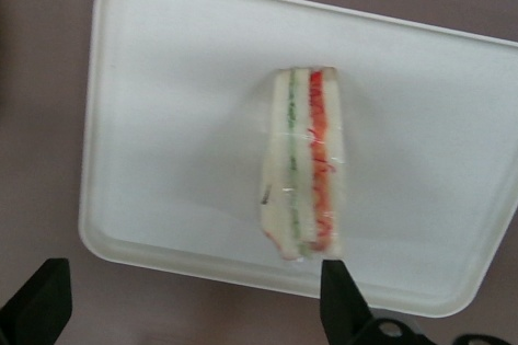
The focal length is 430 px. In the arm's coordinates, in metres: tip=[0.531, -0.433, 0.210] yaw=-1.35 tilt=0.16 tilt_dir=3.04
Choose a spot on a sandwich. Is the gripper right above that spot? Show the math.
Sandwich: pixel (302, 163)
Going straight down, the gripper lands at: (227, 114)
Gap right in the picture: about 0.056 m
Gap up in the picture: about -0.018 m
Picture right, in the arm's axes = (cos(yaw), sin(yaw)) = (cos(-1.35), sin(-1.35)) = (0.219, -0.976)
Picture up, in the arm's axes = (-sin(yaw), cos(yaw)) = (0.976, 0.219)
Move = gap right * picture right + gap up * picture up = 0.056 * (0.219, -0.976) + (-0.018) * (0.976, 0.219) = (-0.005, -0.059) m
New position = tip + move = (0.531, -0.433) + (-0.005, -0.059) = (0.526, -0.492) m
Length of the move = sqrt((-0.005)^2 + (-0.059)^2) = 0.059 m
Lined up (within 0.02 m)? 0.059 >= 0.02, so no
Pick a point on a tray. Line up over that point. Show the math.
Tray: pixel (152, 79)
Going straight down, the gripper lands at: (227, 114)
Gap right in the picture: about -0.061 m
Gap up in the picture: about 0.030 m
Picture right, in the arm's axes = (cos(yaw), sin(yaw)) = (cos(-1.35), sin(-1.35)) = (0.219, -0.976)
Picture up, in the arm's axes = (-sin(yaw), cos(yaw)) = (0.976, 0.219)
Move = gap right * picture right + gap up * picture up = -0.061 * (0.219, -0.976) + 0.030 * (0.976, 0.219) = (0.016, 0.066) m
New position = tip + move = (0.531, -0.433) + (0.016, 0.066) = (0.547, -0.367) m
Length of the move = sqrt(0.016^2 + 0.066^2) = 0.068 m
Already lined up (within 0.02 m)? 0.068 >= 0.02, so no
